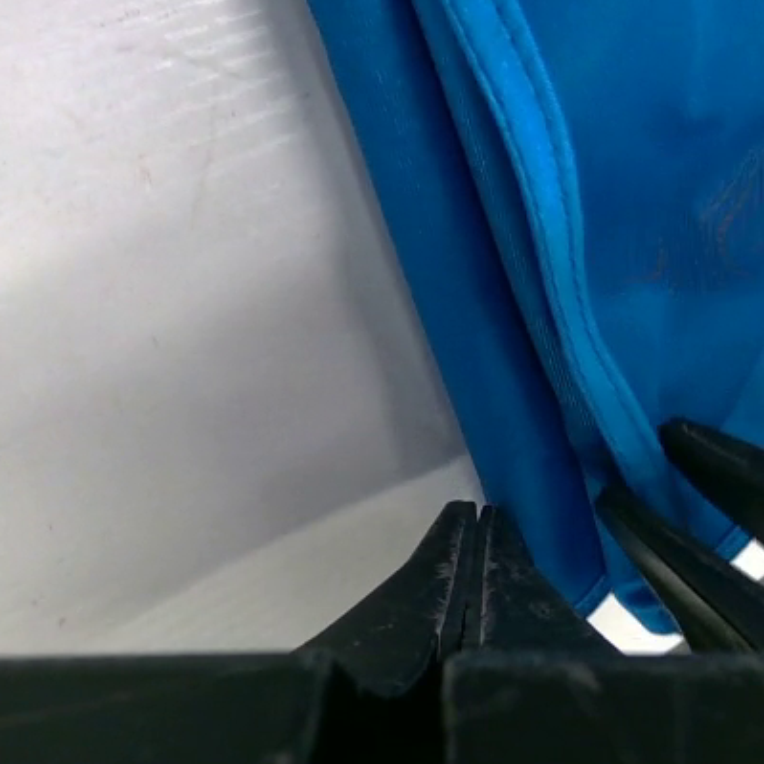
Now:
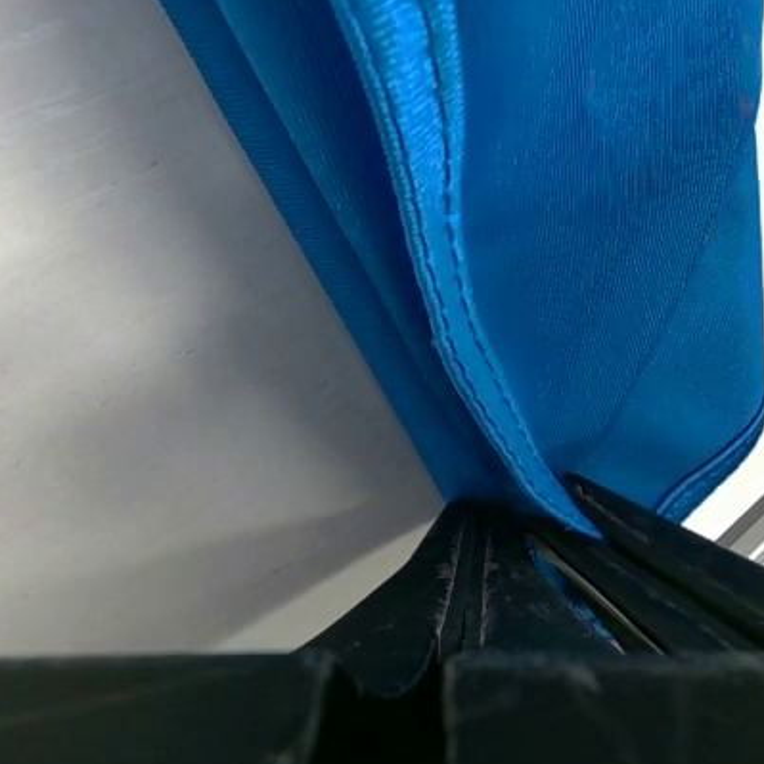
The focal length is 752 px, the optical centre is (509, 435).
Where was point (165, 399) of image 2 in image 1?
[301, 407]
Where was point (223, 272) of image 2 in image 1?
[354, 315]
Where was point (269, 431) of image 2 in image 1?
[371, 440]
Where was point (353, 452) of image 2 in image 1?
[432, 465]
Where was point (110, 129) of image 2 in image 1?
[293, 211]
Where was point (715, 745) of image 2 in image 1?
on the gripper
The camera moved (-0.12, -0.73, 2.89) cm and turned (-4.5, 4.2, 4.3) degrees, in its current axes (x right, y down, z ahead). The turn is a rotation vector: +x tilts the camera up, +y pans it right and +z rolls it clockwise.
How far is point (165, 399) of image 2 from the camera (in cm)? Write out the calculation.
In image 1: (301, 407)
Lens distortion: small
Without the rotation = (301, 407) rotated by (4.5, -4.2, -4.3) degrees = (235, 365)
Parallax in x = 235 - 165 = 70 px
Pixels from centre = 235 - 509 = -274 px
Depth = (focal length * move right - pixels from centre * move ahead) / parallax = (752 * (-0.12) - (-274) * 2.89) / 70 = (-90.24 - (-791.86)) / 70 = 701.62 / 70 = 10.0 cm
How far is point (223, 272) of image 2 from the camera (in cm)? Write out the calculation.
In image 1: (354, 315)
Lens distortion: small
Without the rotation = (354, 315) rotated by (4.5, -4.2, -4.3) degrees = (281, 265)
Parallax in x = 281 - 223 = 58 px
Pixels from centre = 281 - 509 = -228 px
Depth = (focal length * move right - pixels from centre * move ahead) / parallax = (752 * (-0.12) - (-228) * 2.89) / 58 = (-90.24 - (-658.92)) / 58 = 568.68 / 58 = 9.8 cm
